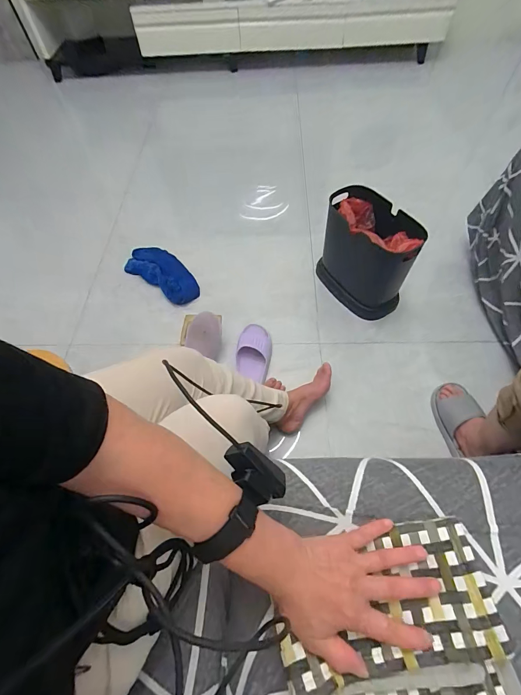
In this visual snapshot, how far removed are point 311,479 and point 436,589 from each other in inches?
6.59

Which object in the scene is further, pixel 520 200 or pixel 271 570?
pixel 520 200

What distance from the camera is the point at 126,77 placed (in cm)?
180.5

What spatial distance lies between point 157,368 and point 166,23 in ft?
6.992

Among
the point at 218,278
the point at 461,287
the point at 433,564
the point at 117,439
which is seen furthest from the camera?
the point at 218,278

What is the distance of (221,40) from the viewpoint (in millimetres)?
1837

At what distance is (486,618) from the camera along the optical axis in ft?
1.069

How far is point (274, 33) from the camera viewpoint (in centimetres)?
191.8

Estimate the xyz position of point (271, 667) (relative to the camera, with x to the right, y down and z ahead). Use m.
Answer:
(0.012, 0.333, 0.344)

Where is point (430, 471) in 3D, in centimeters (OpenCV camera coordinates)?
(22.3, 16.3, 43.4)

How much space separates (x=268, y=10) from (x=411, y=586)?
251.1 centimetres

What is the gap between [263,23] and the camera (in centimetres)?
183.5

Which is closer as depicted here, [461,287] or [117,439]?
[117,439]

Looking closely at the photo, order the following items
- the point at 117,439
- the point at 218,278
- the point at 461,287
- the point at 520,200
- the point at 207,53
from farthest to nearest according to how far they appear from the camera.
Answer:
the point at 207,53
the point at 218,278
the point at 461,287
the point at 520,200
the point at 117,439

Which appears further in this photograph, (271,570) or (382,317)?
(382,317)

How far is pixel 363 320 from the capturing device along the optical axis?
1.086 m

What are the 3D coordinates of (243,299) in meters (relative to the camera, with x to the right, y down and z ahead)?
(-0.061, -0.176, 1.222)

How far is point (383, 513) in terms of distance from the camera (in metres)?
0.403

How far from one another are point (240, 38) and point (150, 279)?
171.6 cm

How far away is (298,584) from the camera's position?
306 millimetres

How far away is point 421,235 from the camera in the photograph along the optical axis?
2.867 ft

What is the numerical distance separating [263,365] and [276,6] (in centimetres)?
203.7

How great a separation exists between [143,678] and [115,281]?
1.098 m
